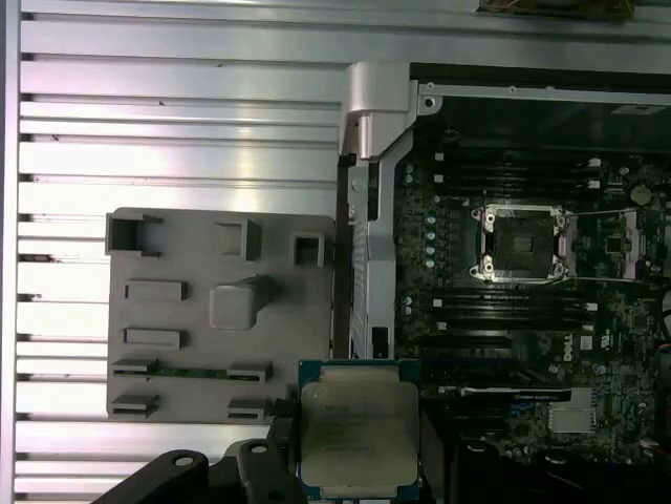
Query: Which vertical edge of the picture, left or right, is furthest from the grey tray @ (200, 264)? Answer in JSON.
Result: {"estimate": "right"}
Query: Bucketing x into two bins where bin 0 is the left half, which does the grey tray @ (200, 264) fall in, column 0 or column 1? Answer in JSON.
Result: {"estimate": "column 0"}
